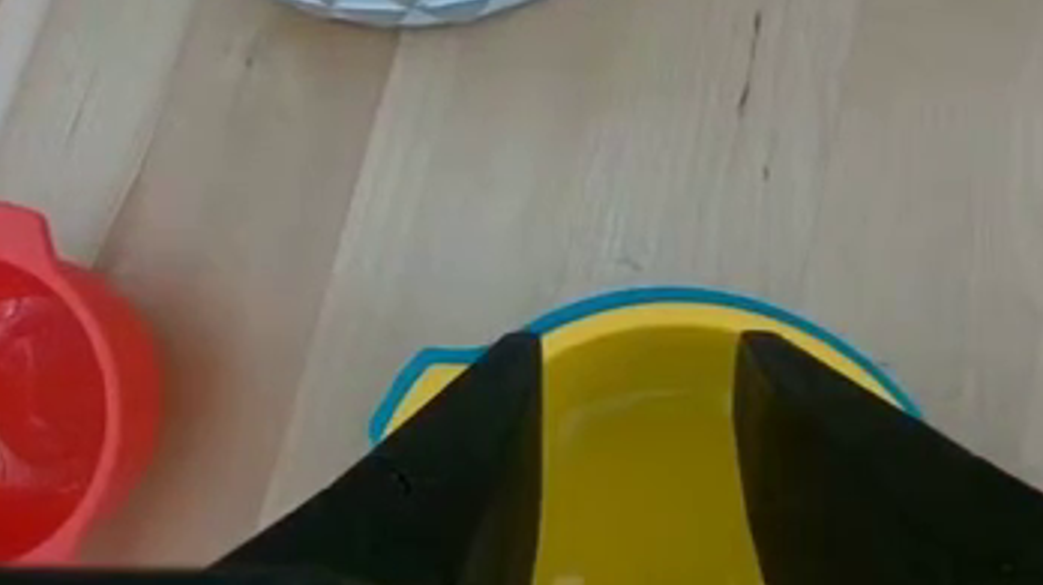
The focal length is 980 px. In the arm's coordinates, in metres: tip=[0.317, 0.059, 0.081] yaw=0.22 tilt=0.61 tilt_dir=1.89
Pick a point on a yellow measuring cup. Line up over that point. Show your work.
Yellow measuring cup: at (633, 547)
Where the gripper would land: (630, 409)
Offset right in the image ≈ 0.000 m
Offset up in the image ≈ -0.025 m
Image right, in the arm's axes = (cos(yaw), sin(yaw)) = (cos(0.22), sin(0.22)) = (0.976, 0.218)
Image up, in the arm's axes = (-sin(yaw), cos(yaw)) = (-0.218, 0.976)
Move = offset right * image right + offset up * image up = 0.000 * (0.976, 0.218) + (-0.025) * (-0.218, 0.976) = (0.005, -0.024) m
Target = tip + move = (0.317, 0.059) + (0.005, -0.024) = (0.322, 0.035) m
Length of the move = sqrt(0.005^2 + (-0.024)^2) = 0.025 m
Lined up before moving (within 0.02 m)? 0.025 >= 0.02, so no
